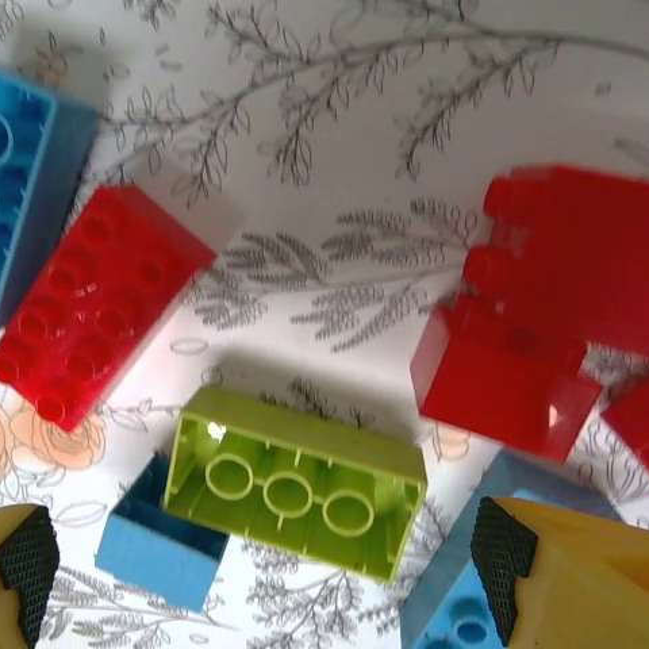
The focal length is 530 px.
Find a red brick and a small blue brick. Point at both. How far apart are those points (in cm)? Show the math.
Red brick: pixel (99, 304), depth ≈ 13.7 cm
Small blue brick: pixel (153, 541), depth ≈ 13.8 cm
Difference across the image ≈ 6.3 cm
Depth difference = 13.8 − 13.7 = 0.1 cm
Straight-line distance = √(difference across the image² + depth difference²) = √(6.3² + 0.1²) = 6.3 cm
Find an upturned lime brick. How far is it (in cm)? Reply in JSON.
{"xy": [295, 480], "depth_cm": 14.6}
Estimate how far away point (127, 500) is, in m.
0.144
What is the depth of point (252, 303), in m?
0.147
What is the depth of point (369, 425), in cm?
15.0
